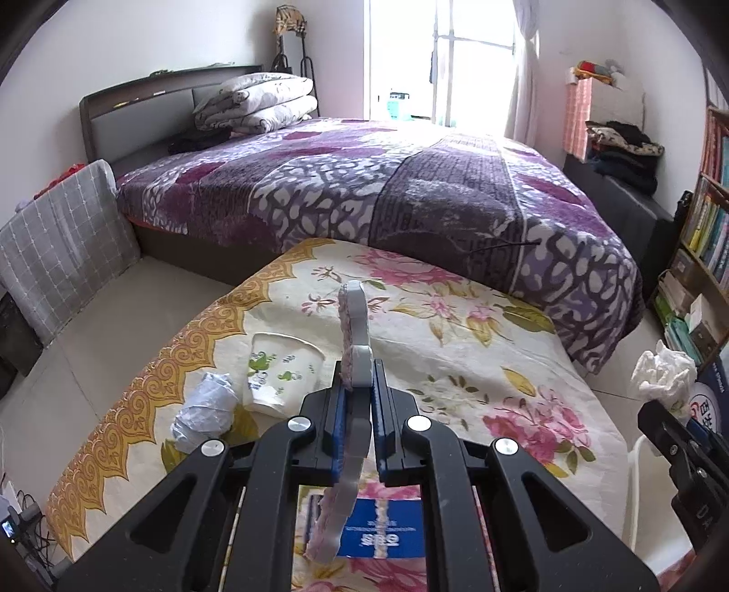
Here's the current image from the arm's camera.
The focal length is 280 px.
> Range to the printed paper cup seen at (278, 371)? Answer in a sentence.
Measured from the camera, the printed paper cup seen at (278, 371) is 26.0 cm away.
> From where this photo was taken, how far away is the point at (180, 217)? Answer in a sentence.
From the lens, the point at (180, 217) is about 68.4 cm away.
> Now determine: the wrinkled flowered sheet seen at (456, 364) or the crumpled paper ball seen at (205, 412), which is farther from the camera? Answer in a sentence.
Of the wrinkled flowered sheet seen at (456, 364) and the crumpled paper ball seen at (205, 412), the more remote from the camera is the wrinkled flowered sheet.
